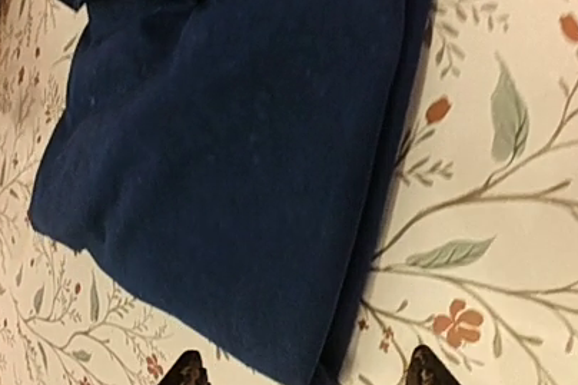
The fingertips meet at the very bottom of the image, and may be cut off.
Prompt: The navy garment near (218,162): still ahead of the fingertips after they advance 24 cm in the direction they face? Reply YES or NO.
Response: NO.

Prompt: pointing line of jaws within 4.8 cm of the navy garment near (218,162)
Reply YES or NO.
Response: YES.

